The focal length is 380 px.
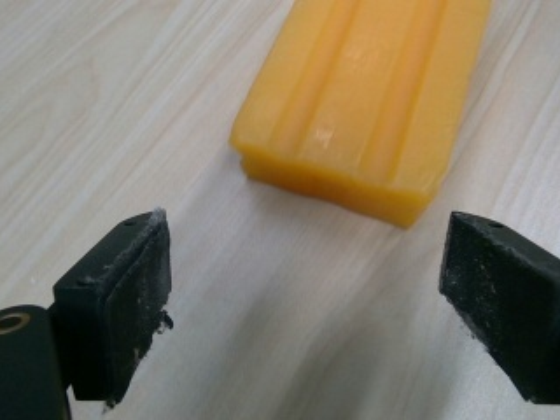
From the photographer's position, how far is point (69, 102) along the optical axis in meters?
0.180

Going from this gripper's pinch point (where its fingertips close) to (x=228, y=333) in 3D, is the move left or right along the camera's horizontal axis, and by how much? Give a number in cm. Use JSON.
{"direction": "left", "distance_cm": 2.6}

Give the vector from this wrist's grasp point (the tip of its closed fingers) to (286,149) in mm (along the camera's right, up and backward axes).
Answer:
(-6, 27, -9)

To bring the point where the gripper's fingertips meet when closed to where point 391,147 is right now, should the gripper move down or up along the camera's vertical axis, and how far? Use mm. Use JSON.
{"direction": "up", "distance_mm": 27}

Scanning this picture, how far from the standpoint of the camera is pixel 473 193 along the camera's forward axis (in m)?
0.144

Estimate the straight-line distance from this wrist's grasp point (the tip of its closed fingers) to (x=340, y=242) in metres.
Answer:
0.032

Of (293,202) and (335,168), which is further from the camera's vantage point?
(293,202)

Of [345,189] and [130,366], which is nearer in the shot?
[130,366]

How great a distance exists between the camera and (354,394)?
0.405 feet

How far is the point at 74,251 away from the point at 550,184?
0.186 m

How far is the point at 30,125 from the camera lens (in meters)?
0.177

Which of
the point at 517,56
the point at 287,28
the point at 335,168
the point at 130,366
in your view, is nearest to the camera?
the point at 130,366

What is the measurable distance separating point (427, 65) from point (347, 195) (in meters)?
0.051

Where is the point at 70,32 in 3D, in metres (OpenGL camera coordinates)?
(-0.111, 0.094, -0.197)

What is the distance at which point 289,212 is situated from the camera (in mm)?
148

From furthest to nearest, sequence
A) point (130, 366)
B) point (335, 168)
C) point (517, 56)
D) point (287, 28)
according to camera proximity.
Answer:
1. point (517, 56)
2. point (287, 28)
3. point (335, 168)
4. point (130, 366)

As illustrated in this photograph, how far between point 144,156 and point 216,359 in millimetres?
90

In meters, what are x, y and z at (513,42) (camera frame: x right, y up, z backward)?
(0.103, 0.074, -0.168)

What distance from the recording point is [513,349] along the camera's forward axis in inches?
2.93

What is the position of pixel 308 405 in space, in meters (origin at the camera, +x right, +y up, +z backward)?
(0.009, -0.064, -0.124)

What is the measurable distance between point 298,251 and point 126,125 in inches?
3.86

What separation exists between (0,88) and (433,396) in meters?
0.234

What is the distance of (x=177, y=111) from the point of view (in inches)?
6.75

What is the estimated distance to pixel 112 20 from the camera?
0.198m

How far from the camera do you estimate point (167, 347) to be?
0.134 meters

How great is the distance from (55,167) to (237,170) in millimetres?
83

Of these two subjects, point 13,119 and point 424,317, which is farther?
point 13,119
